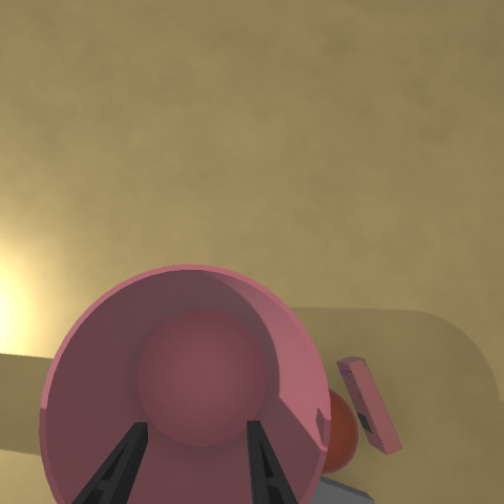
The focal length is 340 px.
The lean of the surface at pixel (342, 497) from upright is 89°.
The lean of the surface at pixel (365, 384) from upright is 89°.
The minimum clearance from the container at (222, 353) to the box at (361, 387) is 2 inches.
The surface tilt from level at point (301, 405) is 89°.
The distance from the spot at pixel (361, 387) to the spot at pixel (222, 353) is 4 inches.
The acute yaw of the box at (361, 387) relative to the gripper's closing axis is 72°.
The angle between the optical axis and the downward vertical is 16°.
